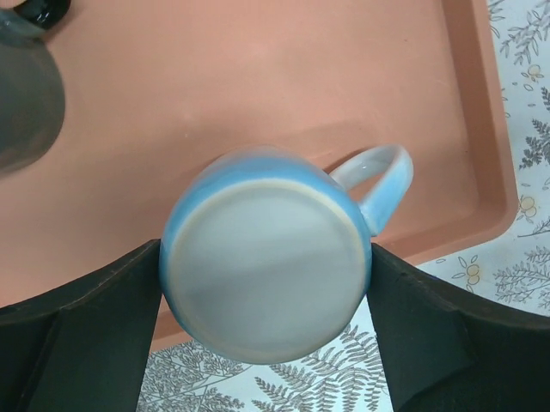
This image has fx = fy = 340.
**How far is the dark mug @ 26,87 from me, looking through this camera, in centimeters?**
about 15.2cm

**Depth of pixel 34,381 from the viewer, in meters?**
about 0.064m

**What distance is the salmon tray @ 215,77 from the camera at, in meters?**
about 0.190m

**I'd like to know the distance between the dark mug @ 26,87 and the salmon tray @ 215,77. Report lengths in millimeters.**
about 91mm

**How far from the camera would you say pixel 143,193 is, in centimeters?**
about 20.2cm

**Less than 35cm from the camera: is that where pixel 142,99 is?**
yes

